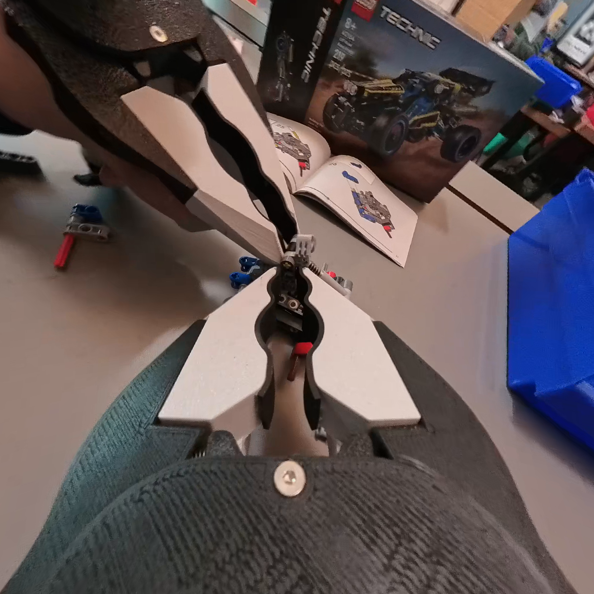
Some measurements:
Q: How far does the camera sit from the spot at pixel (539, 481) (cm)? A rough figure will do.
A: 20
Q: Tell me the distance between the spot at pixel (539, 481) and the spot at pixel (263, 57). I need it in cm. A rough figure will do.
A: 46
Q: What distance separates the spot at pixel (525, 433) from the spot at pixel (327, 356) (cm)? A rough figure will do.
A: 24
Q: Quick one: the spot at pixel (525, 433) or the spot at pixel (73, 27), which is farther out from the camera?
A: spot at pixel (525, 433)
